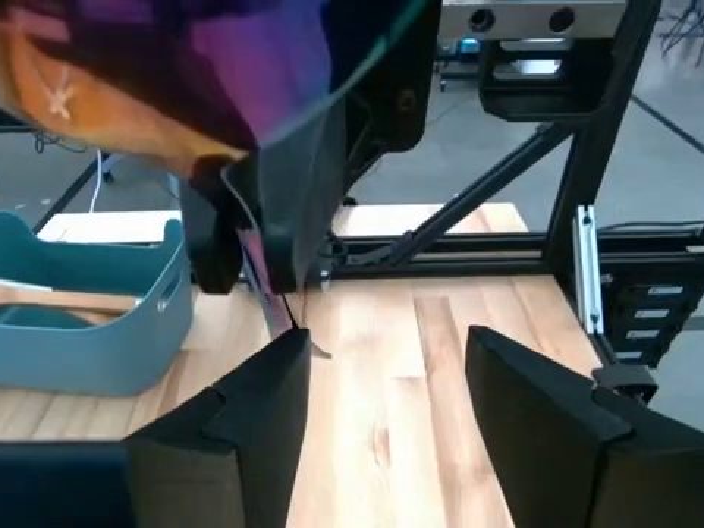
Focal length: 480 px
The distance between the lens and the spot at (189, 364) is 20.8 in.
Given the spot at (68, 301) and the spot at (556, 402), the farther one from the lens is the spot at (68, 301).
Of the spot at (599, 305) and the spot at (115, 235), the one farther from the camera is the spot at (115, 235).
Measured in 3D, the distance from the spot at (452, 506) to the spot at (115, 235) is 24.0 in.
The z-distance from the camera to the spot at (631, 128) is 129.3 in.
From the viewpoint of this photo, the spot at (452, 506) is 15.8 in away.
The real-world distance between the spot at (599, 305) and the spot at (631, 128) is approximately 130.4 in.
